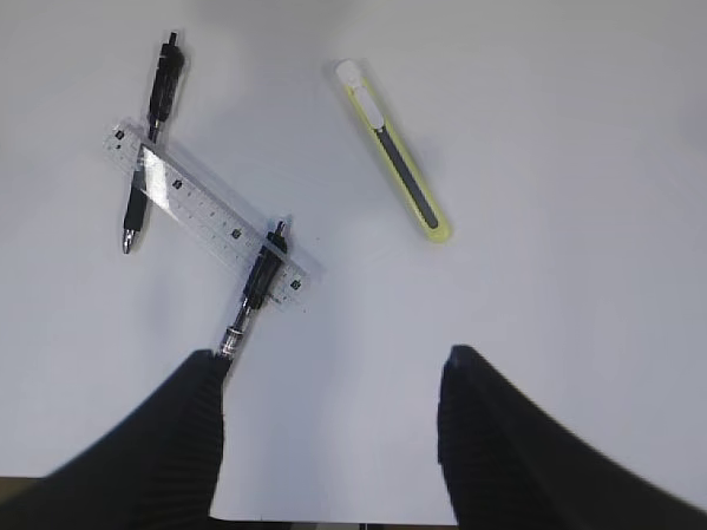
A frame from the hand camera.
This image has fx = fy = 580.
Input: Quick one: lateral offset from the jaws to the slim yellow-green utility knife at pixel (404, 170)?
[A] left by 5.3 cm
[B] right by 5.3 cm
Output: [B] right by 5.3 cm
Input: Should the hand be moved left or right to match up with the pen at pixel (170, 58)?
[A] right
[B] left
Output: [B] left
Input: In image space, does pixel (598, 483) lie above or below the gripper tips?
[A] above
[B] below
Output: [B] below
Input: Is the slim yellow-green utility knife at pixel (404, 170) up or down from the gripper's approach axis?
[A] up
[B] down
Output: [B] down
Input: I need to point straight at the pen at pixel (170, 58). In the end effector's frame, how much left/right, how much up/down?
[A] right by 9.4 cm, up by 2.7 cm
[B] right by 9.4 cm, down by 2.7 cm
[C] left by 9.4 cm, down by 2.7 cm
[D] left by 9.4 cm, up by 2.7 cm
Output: [D] left by 9.4 cm, up by 2.7 cm
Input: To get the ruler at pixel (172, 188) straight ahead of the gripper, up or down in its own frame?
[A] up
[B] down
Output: [B] down
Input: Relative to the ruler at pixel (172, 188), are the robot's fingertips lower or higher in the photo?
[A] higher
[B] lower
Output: [B] lower
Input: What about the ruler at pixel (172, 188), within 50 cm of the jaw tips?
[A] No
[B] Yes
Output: [B] Yes
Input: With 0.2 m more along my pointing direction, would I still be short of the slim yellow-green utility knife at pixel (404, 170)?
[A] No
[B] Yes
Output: [B] Yes
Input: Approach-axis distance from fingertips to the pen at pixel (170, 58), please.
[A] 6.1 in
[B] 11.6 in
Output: [B] 11.6 in
